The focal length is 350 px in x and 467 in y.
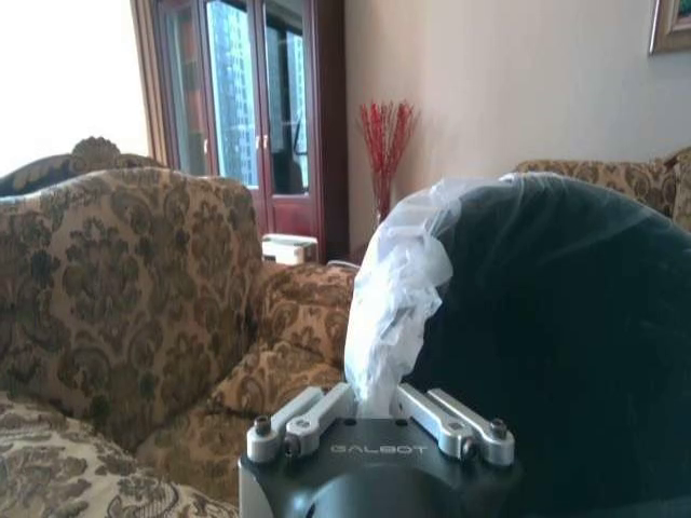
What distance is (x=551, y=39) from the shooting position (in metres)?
2.022

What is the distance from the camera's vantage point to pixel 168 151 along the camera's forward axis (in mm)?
2908

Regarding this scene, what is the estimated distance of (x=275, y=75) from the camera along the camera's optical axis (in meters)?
2.401

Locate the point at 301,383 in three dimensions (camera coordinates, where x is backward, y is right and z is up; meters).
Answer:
(-1.001, -0.136, -0.262)

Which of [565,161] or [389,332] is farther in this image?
[565,161]

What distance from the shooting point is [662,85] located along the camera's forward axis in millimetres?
1850

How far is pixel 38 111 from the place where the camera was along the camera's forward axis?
219.0cm

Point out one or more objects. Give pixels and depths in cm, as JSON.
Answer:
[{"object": "crumpled liner", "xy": [393, 292], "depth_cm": 17.0}]

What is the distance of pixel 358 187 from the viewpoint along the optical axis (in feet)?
8.794

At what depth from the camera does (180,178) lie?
1138 millimetres

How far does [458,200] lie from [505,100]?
2.281 metres

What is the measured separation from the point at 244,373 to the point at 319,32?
5.836ft

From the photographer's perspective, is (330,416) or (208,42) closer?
(330,416)

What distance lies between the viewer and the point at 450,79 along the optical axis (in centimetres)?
228.7

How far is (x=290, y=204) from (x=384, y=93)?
2.931 ft

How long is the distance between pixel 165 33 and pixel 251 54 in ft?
2.930

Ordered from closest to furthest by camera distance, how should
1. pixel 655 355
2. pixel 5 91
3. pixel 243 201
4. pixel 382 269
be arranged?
1. pixel 382 269
2. pixel 655 355
3. pixel 243 201
4. pixel 5 91

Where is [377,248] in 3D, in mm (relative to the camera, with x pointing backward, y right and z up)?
(-191, 15, 5)
